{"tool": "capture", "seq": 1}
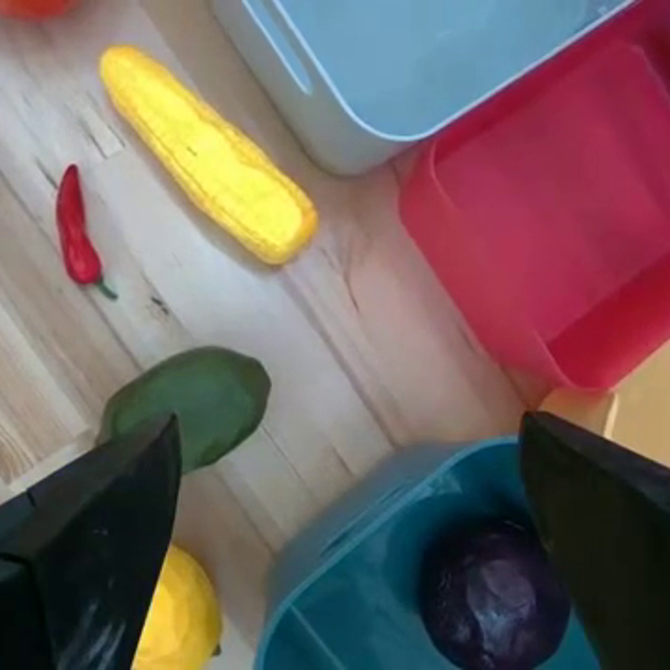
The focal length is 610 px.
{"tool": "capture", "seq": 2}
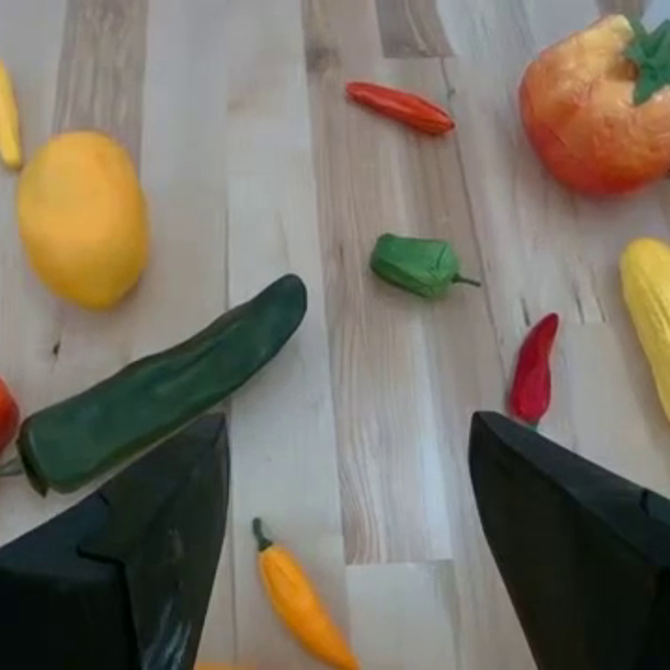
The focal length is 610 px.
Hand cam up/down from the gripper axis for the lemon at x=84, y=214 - Up.
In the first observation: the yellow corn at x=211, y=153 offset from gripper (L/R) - Left: 0.046 metres.
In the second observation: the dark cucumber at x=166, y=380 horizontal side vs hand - Left.
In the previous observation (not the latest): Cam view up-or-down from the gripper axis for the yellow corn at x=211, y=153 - Up.
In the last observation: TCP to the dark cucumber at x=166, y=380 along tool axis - 0.117 metres.
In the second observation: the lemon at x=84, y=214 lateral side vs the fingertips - Left.
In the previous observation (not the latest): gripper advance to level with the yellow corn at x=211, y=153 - 0.169 metres.
